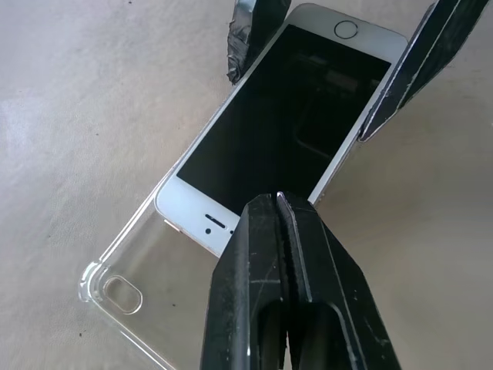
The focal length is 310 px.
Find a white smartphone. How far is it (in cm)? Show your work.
Position in the image: (281, 134)
Endpoints: (233, 89), (336, 168)
Size in the image = √((336 - 233)² + (168 - 89)²) = 130 px
Actual size ≈ 5.7 cm
Depth = focal length · actual size / size in the image = 310 · 5.7 / 130 = 13.6 cm
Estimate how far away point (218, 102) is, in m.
0.15
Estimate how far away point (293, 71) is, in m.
0.14
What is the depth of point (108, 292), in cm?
12.3
